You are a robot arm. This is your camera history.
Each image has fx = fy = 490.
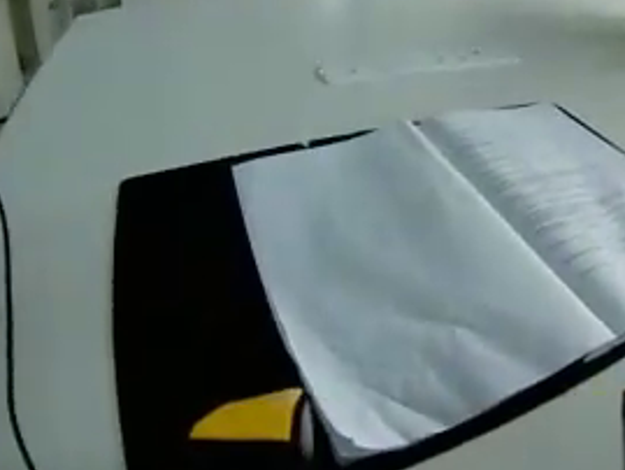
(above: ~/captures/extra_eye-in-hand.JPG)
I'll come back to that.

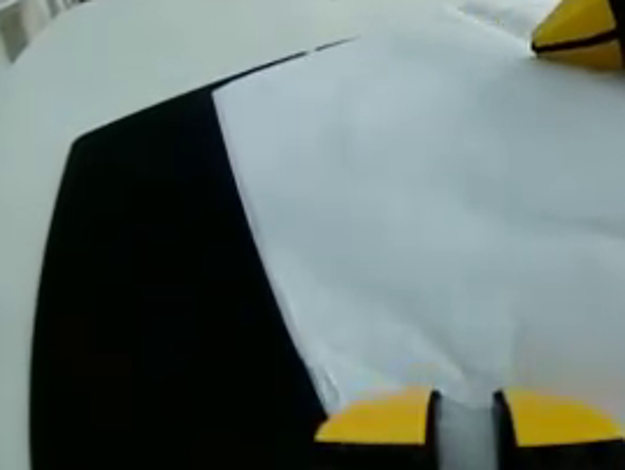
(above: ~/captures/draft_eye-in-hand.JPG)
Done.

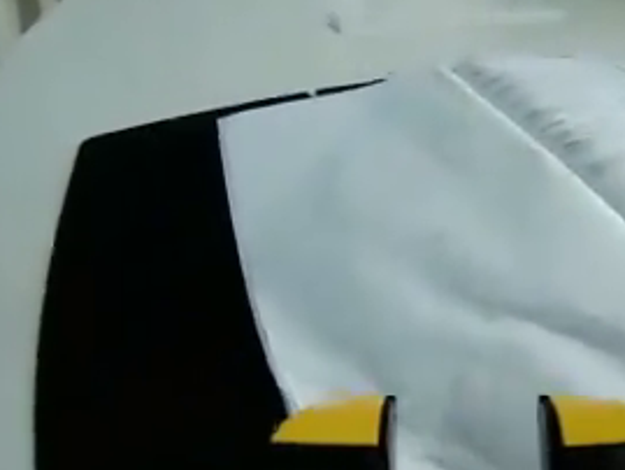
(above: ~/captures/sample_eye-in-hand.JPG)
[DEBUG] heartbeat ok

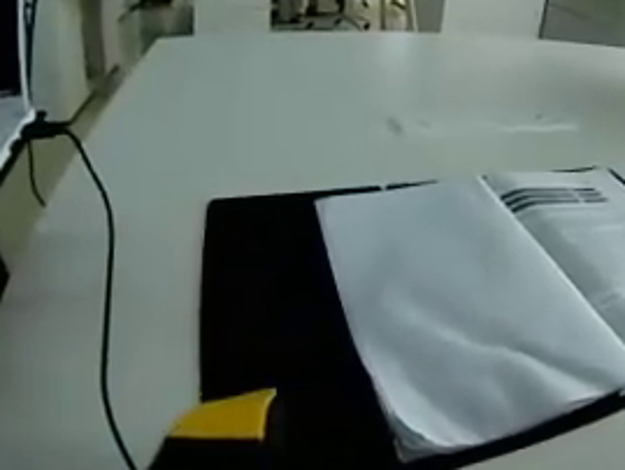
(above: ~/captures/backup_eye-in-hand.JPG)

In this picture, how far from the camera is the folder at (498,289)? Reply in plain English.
Looks like 37.2 centimetres.
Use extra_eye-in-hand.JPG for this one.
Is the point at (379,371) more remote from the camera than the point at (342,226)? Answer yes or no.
no
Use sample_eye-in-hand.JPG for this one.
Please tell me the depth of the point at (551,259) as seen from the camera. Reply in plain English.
20.7 centimetres from the camera.
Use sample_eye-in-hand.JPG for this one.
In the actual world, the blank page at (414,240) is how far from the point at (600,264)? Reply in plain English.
Just about 9.0 centimetres.
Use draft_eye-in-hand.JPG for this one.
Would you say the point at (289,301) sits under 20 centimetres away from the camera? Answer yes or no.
yes
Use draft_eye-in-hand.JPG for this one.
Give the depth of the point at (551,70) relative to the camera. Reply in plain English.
Approximately 22.5 centimetres.
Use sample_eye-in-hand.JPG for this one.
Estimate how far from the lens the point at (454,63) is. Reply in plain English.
About 36.9 centimetres.
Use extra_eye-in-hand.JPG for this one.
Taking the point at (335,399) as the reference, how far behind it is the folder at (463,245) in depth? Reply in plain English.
Roughly 7.6 centimetres.
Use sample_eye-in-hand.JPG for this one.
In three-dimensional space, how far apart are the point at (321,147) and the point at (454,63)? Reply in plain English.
Estimated: 15.2 centimetres.
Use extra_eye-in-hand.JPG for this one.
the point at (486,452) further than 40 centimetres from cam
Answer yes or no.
no
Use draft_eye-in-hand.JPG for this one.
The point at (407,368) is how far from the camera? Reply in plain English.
The camera is 13.4 centimetres from the point at (407,368).
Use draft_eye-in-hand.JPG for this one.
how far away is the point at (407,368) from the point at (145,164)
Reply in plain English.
Best guess: 19.3 centimetres.
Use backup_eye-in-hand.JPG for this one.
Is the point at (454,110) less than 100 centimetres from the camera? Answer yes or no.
yes
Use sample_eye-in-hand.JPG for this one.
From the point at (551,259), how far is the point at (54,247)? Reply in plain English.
Roughly 26.8 centimetres.
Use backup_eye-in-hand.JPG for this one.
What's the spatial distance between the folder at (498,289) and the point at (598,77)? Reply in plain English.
Close to 81.0 centimetres.
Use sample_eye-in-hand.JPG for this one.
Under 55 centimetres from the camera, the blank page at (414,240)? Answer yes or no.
yes
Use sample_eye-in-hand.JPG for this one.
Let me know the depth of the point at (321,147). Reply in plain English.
Looks like 30.4 centimetres.
